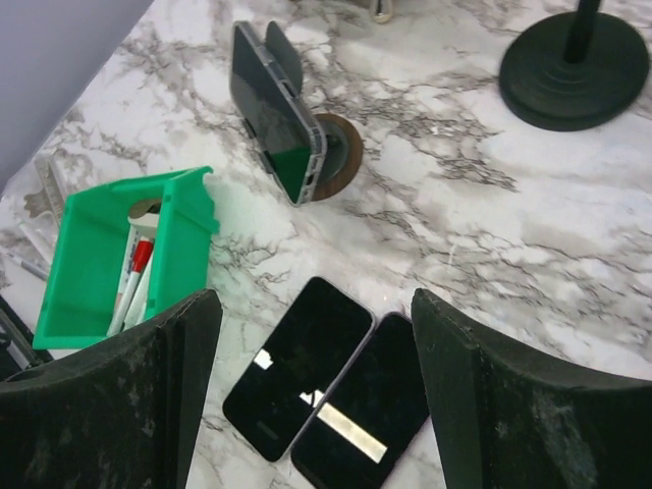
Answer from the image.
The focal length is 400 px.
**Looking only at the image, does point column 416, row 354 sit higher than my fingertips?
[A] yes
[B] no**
B

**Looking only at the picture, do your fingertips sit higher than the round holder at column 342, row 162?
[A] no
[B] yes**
A

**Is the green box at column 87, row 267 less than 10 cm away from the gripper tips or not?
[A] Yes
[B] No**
B

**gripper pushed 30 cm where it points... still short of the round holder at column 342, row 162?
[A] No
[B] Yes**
A

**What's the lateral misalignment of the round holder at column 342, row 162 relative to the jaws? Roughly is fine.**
2 cm right

